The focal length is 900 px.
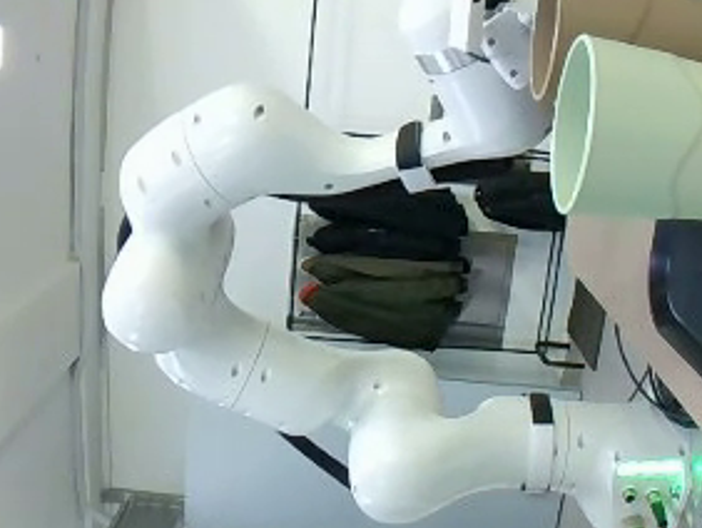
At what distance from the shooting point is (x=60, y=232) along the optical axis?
438.7 centimetres

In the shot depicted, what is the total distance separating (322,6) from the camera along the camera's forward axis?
4.441m

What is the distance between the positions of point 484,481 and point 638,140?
647 mm

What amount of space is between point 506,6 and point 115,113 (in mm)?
4290

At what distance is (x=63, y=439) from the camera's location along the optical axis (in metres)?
4.706

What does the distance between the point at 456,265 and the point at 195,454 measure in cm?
183.9

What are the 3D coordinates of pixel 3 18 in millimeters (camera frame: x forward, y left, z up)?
(3499, 1443, 1046)

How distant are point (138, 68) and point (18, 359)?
1.666m

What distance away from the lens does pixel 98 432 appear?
4.884 m

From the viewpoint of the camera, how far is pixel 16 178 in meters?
3.779

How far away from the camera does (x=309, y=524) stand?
486.0 centimetres

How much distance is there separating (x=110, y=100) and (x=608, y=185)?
4.560 meters

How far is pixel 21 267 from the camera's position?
388.7cm

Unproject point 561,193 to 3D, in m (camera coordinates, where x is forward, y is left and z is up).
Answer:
(0.454, -0.107, 0.038)

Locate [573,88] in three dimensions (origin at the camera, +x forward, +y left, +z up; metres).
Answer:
(0.450, -0.113, 0.092)

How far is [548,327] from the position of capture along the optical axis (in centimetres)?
445.2

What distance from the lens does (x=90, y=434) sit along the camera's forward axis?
4.857 meters

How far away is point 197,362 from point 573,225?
49.4cm
